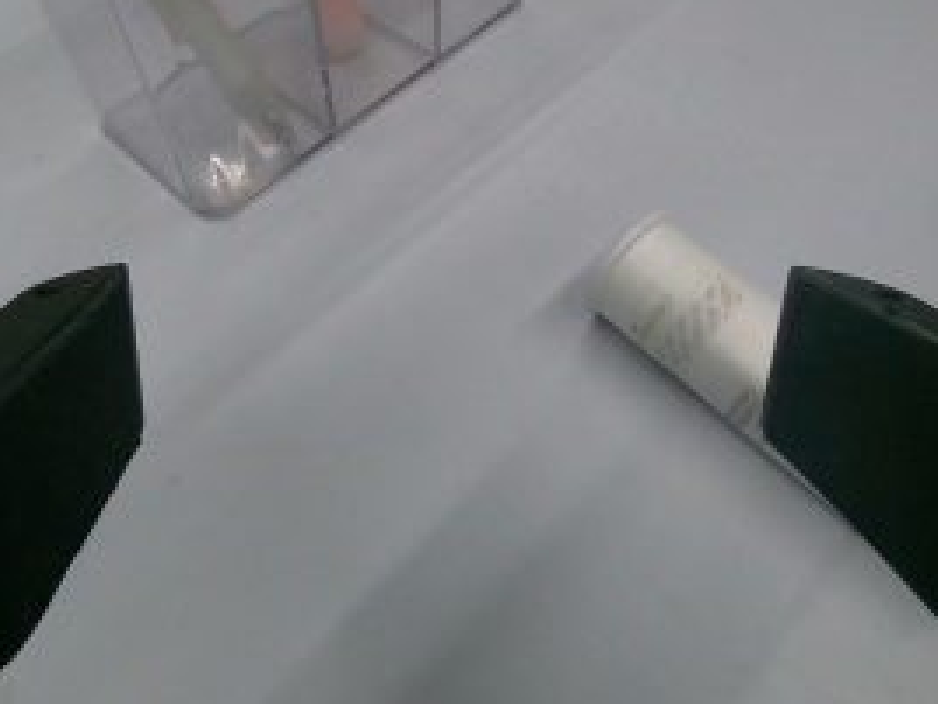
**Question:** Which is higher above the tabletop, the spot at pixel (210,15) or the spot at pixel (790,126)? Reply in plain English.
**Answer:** The one that's higher is the spot at pixel (210,15).

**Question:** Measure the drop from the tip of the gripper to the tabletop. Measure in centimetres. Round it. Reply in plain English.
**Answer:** To bring its tips level with the tabletop, the hand must descend 5 cm.

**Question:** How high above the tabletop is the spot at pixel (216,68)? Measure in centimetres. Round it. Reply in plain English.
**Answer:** The spot at pixel (216,68) is 4 cm above the tabletop.

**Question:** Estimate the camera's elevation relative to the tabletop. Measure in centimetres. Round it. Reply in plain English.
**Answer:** The lens's height over the tabletop is 15 cm.

